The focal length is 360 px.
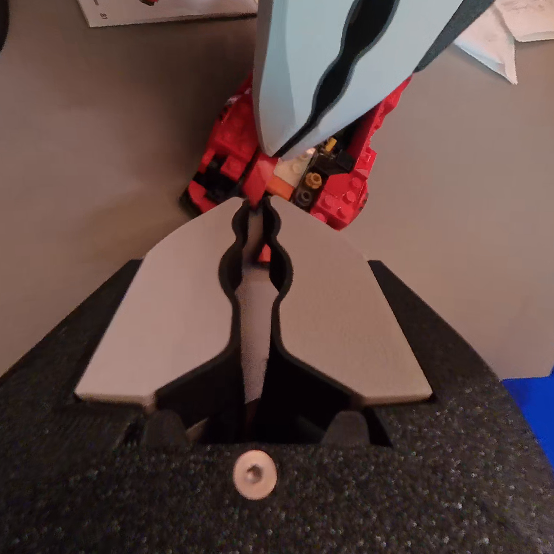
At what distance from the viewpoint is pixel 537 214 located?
0.244 metres

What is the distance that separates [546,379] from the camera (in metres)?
0.177

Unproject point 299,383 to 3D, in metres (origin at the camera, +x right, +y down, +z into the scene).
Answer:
(0.004, 0.020, 0.074)

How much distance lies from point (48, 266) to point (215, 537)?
110 millimetres

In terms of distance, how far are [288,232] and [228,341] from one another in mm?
41

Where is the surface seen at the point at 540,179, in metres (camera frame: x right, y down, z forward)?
(0.184, -0.071, 0.254)

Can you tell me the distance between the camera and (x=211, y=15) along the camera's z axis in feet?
0.548

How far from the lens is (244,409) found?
145mm

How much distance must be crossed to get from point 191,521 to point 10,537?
2.2 centimetres

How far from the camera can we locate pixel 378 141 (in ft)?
0.653

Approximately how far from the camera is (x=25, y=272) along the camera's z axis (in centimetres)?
12.1

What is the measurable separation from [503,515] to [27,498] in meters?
0.064

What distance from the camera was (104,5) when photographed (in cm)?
14.4

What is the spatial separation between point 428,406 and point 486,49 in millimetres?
295

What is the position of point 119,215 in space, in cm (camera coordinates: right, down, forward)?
(-6.2, -2.5, 13.6)

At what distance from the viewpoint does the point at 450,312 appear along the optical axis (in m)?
0.196

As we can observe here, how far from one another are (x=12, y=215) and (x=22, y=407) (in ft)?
0.287

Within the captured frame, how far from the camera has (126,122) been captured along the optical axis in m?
0.142
